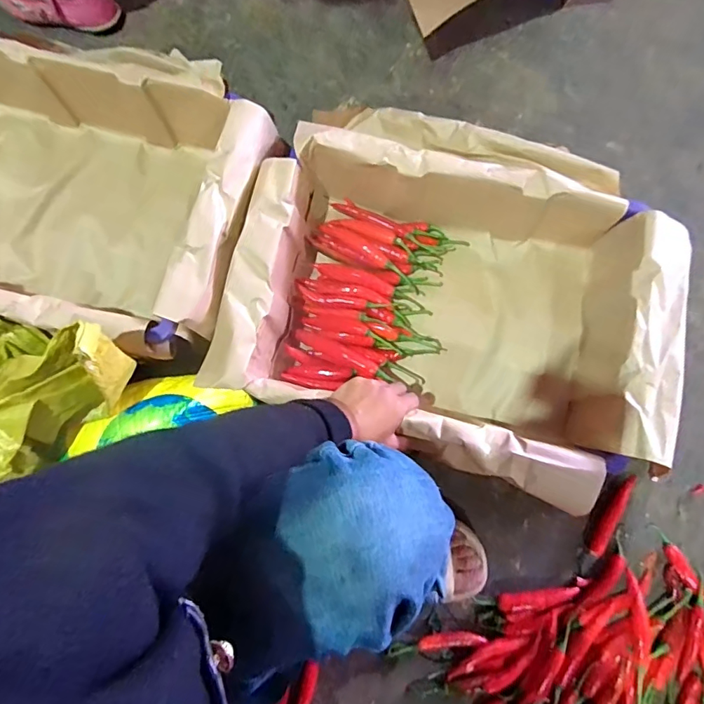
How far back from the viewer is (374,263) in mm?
697

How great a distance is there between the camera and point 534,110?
2.578 ft

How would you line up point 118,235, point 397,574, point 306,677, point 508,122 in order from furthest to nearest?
1. point 508,122
2. point 118,235
3. point 306,677
4. point 397,574

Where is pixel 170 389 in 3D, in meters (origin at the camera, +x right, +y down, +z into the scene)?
(-0.216, 0.044, 0.578)

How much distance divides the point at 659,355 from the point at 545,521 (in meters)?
0.276

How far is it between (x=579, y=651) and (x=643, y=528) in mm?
186

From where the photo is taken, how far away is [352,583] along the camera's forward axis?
0.262 m

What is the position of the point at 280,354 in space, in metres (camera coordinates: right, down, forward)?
(-0.101, 0.003, 0.684)

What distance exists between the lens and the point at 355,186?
2.389ft

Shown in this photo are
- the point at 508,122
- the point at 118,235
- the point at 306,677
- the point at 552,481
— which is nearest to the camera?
the point at 552,481

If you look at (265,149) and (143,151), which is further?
(143,151)

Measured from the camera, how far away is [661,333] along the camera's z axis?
573 mm

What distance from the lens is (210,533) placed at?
0.292m

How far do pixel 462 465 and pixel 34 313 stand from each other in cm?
53.8

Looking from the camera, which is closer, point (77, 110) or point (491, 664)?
point (491, 664)

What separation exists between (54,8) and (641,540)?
1.241 metres

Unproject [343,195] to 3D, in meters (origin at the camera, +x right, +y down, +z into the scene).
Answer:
(-0.012, -0.240, 0.736)

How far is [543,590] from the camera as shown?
0.667 m

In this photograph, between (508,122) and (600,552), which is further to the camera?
(508,122)

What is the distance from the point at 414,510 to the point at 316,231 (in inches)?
20.83

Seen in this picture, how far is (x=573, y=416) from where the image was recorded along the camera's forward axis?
684mm

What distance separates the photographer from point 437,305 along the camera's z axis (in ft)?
2.347

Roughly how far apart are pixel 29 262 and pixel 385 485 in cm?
69.7
